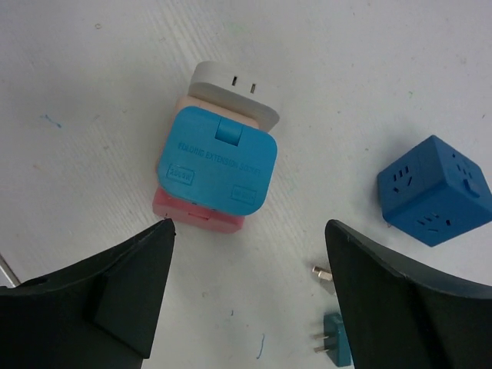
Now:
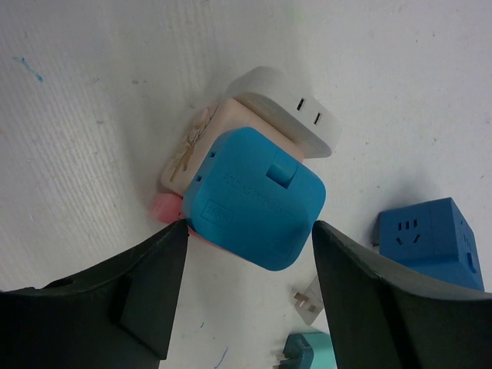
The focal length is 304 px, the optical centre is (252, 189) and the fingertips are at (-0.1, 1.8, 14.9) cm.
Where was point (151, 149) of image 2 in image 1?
[148, 159]
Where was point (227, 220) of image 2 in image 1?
[190, 177]
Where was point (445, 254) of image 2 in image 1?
[435, 184]
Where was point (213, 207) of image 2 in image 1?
[175, 169]
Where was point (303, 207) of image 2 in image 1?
[256, 158]
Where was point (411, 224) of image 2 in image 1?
[404, 171]
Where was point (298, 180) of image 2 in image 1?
[246, 137]
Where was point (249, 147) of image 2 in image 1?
[194, 119]
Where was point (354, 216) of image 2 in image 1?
[351, 182]
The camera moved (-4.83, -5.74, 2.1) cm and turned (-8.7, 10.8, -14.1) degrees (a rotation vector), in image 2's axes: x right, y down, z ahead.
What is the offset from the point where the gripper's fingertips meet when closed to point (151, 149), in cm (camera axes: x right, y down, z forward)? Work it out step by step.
In image 1: (148, 159)
Lens distortion: small
Corrected for the turn = (148, 159) rotated by (8.7, -10.8, 14.1) degrees = (92, 71)
Parallax in y = 71 − 149 = -78 px
Pixels from centre = 71 − 189 = -118 px
Depth = (focal length × move down − pixels from centre × move ahead) / parallax = (304 × (-5.74) − (-118) × 2.1) / (-78) = (-1744.96 − (-247.8)) / (-78) = -1497.16 / (-78) = 19.2 cm
Right of the camera = (x − centre x) × depth / focal length = (151 − 252) × 19.2 / 304 = -6.4 cm
Down from the camera = (y − centre y) × depth / focal length = (149 − 189) × 19.2 / 304 = -2.5 cm
Offset = (right, down, depth) − fingertips = (-6.4, -2.5, 19.2) − (-0.1, 1.8, 14.9) = (-6.3, -4.3, 4.3) cm
If I closed now, would that point be between the fingertips? no
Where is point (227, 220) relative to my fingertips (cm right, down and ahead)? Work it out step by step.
In image 1: (190, 177)
Lens distortion: small
Corrected for the turn = (190, 177) rotated by (8.7, -10.8, 14.1) degrees = (137, 105)
Parallax in y = 105 − 220 = -115 px
Pixels from centre = 105 − 189 = -84 px
Depth = (focal length × move down − pixels from centre × move ahead) / parallax = (304 × (-5.74) − (-84) × 2.1) / (-115) = (-1744.96 − (-176.4)) / (-115) = -1568.56 / (-115) = 13.6 cm
Right of the camera = (x − centre x) × depth / focal length = (227 − 252) × 13.6 / 304 = -1.1 cm
Down from the camera = (y − centre y) × depth / focal length = (220 − 189) × 13.6 / 304 = 1.4 cm
Offset = (right, down, depth) − fingertips = (-1.1, 1.4, 13.6) − (-0.1, 1.8, 14.9) = (-1.0, -0.4, -1.3) cm
If I closed now, would that point be between the fingertips? maybe
